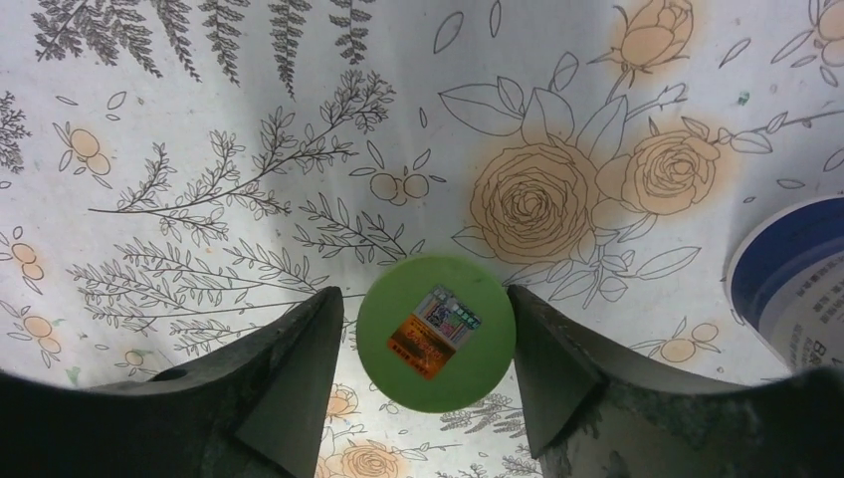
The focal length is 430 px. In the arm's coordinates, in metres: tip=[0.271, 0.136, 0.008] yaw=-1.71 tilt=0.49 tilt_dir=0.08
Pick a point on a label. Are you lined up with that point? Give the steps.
Label: pixel (429, 338)
Spot straight below the gripper: (423, 296)
Gap right in the picture ≈ 0.005 m
Gap up in the picture ≈ -0.001 m
Picture right, in the arm's axes = (cos(yaw), sin(yaw)) = (cos(-1.71), sin(-1.71)) = (-0.139, -0.990)
Picture up, in the arm's axes = (-sin(yaw), cos(yaw)) = (0.990, -0.139)
Move = gap right · picture right + gap up · picture up = 0.005 · (-0.139, -0.990) + (-0.001) · (0.990, -0.139) = (-0.002, -0.005) m
Target = tip + move = (0.271, 0.136) + (-0.002, -0.005) = (0.269, 0.131) m
Distance to move = √((-0.002)² + (-0.005)²) = 0.005 m
Lined up (within 0.02 m)? 0.005 < 0.02, so yes
